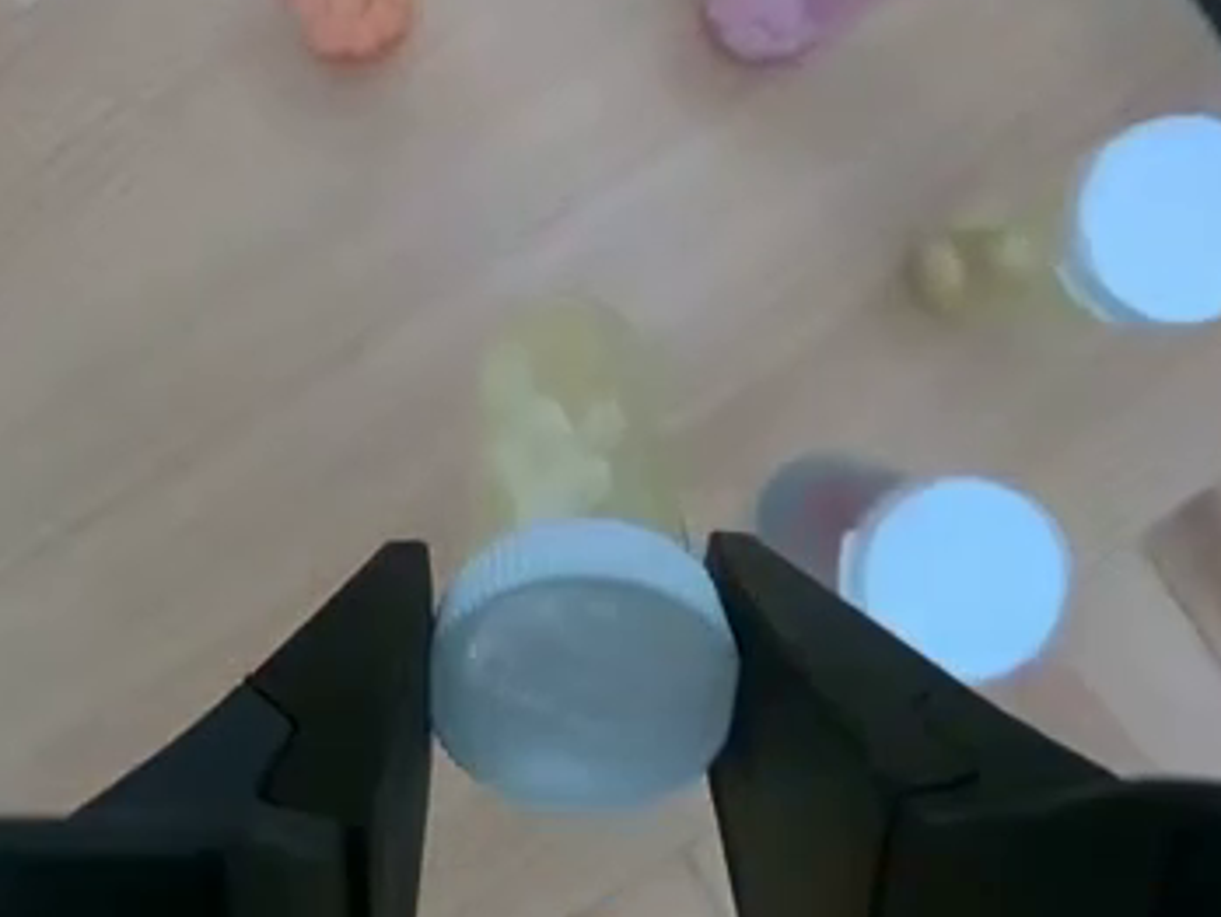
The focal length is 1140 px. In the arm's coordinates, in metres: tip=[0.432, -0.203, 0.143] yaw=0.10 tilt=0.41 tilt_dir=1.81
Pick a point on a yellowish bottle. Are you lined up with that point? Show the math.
Yellowish bottle: at (579, 652)
Going straight down, the gripper lands at: (552, 588)
Gap right in the picture ~ 0.002 m
Gap up in the picture ~ -0.002 m
Picture right, in the arm's axes = (cos(yaw), sin(yaw)) = (cos(0.10), sin(0.10)) = (0.995, 0.100)
Picture up, in the arm's axes = (-sin(yaw), cos(yaw)) = (-0.100, 0.995)
Move = gap right * picture right + gap up * picture up = 0.002 * (0.995, 0.100) + (-0.002) * (-0.100, 0.995) = (0.002, -0.002) m
New position = tip + move = (0.432, -0.203) + (0.002, -0.002) = (0.434, -0.205) m
Length of the move = sqrt(0.002**2 + (-0.002)**2) = 0.003 m
Lined up (within 0.02 m)? 0.003 < 0.02, so yes
